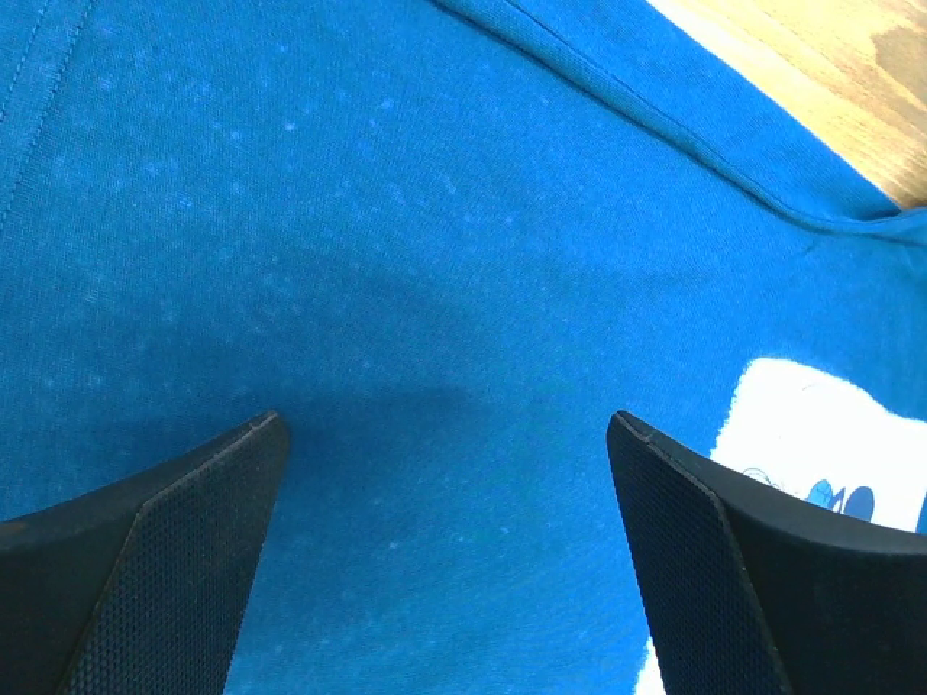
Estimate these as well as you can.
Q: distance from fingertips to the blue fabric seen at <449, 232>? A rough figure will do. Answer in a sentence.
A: I'd put it at 58 mm.
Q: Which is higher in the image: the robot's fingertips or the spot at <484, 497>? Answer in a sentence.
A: In the image, the robot's fingertips appear higher than the spot at <484, 497>.
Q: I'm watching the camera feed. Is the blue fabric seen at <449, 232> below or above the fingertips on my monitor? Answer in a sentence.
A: In the photo, the blue fabric seen at <449, 232> is above the fingertips.
